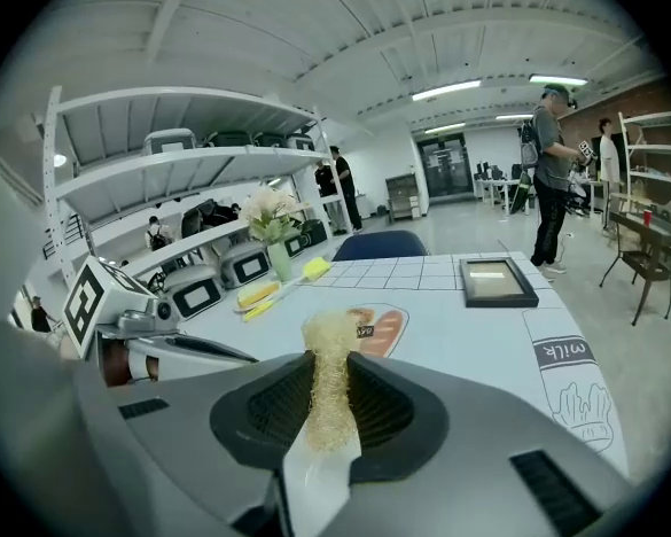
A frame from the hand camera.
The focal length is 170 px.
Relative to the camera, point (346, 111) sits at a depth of 9 feet.
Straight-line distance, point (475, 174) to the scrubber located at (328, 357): 20 feet.
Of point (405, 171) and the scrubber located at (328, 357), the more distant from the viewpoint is point (405, 171).
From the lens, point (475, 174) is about 12 feet away.
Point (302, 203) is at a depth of 4 feet.
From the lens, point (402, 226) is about 13 feet away.
